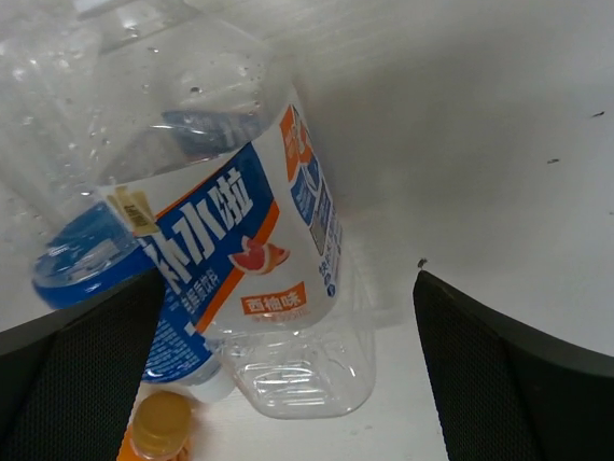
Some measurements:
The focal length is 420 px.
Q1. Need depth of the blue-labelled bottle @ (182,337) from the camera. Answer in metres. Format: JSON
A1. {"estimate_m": 0.18}

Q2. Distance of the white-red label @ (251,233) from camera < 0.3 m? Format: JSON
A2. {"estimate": true}

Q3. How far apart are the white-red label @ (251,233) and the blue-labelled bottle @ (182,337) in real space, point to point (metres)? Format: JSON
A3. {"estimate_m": 0.08}

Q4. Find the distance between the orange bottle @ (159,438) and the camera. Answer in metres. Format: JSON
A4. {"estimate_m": 0.29}

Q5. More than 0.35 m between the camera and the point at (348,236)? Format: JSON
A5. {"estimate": false}

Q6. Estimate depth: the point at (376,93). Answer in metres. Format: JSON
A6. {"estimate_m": 0.16}

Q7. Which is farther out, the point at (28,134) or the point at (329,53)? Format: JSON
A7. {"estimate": "point at (28,134)"}

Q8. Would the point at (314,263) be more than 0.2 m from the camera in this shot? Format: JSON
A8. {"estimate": false}

